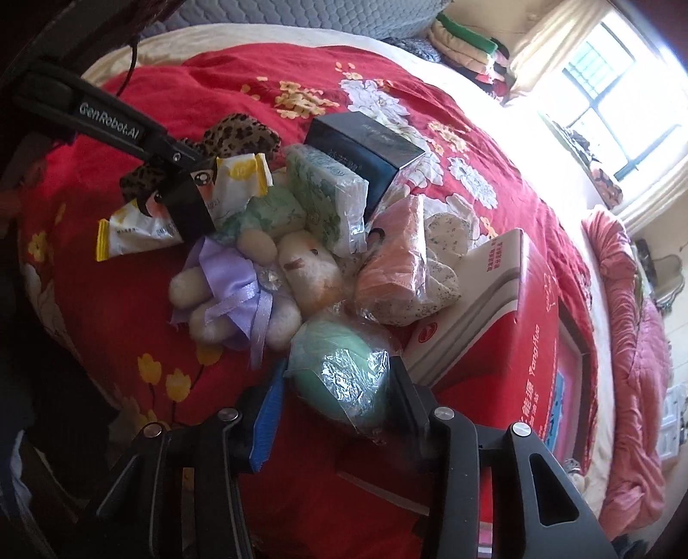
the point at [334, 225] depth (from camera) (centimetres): 12.5
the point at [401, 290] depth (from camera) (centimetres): 11.8
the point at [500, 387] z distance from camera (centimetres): 8.0
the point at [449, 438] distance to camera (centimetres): 6.3
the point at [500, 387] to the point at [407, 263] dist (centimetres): 7.1
